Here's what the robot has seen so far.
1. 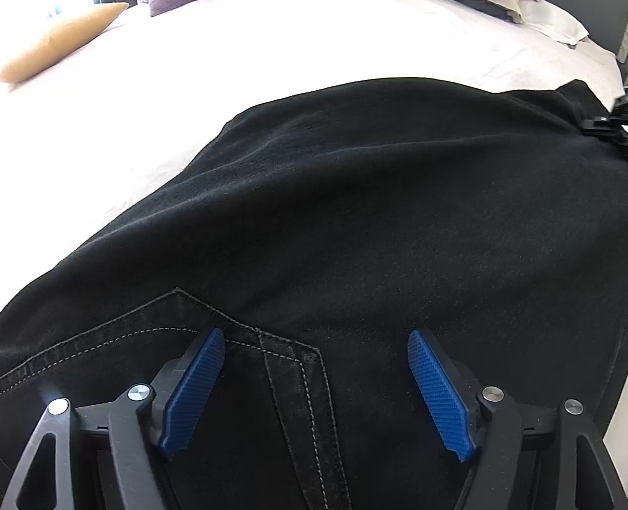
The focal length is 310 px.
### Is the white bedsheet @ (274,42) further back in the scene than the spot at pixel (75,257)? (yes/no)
yes

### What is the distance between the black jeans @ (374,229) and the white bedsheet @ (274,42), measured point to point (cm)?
39.8 centimeters

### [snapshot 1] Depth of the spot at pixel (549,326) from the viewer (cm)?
12.0 centimeters

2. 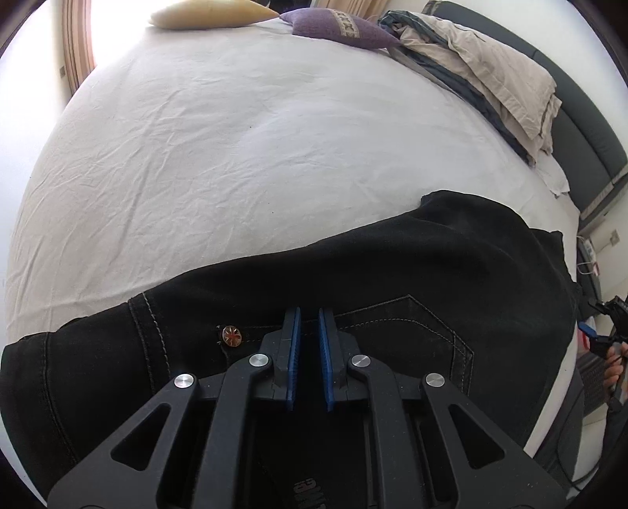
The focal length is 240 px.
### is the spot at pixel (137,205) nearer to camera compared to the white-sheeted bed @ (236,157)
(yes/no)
yes

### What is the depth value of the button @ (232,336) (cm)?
10.6 centimeters

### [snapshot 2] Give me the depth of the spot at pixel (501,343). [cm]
14.1 centimeters

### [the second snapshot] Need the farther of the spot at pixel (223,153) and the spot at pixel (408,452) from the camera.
the spot at pixel (223,153)

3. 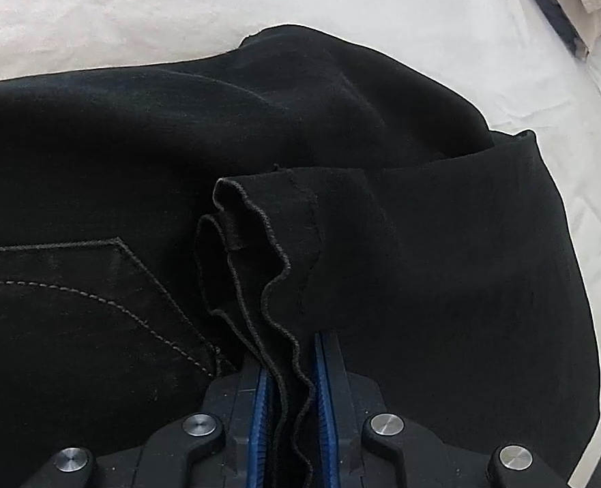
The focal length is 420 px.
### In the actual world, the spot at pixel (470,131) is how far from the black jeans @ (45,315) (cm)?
22.1 centimeters

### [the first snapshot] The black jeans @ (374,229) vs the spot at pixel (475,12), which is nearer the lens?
the black jeans @ (374,229)

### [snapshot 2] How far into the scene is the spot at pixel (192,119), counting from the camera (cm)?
21.0 centimeters

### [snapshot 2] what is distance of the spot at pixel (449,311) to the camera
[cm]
14.4 centimeters

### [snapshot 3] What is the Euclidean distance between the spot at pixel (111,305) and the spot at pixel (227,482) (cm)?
7.0 centimeters

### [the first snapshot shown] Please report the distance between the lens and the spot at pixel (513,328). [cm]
12.1 centimeters

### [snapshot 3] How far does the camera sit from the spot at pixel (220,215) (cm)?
12.6 centimeters

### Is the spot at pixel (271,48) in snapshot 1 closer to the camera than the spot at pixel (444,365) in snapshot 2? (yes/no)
no

